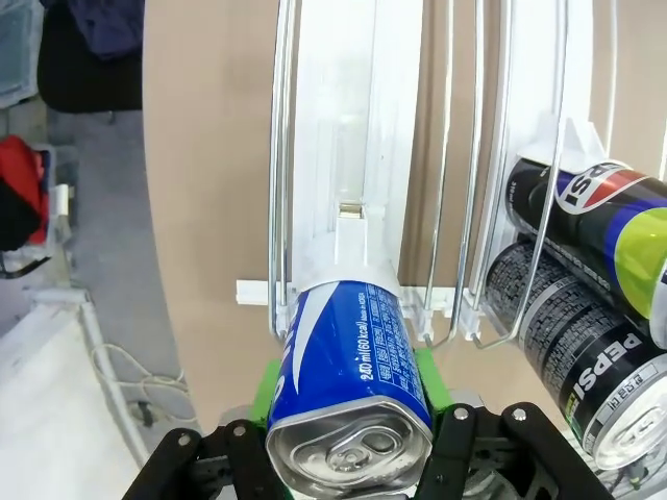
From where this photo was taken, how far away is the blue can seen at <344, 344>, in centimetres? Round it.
Approximately 12 cm.
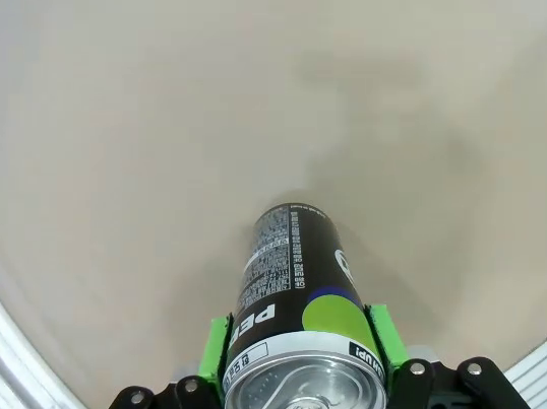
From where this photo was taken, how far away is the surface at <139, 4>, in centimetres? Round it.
Approximately 24 cm.
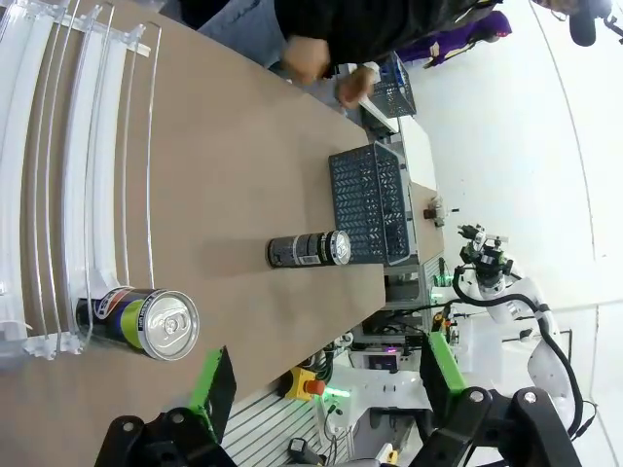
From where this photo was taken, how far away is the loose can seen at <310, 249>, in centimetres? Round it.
Approximately 56 cm.
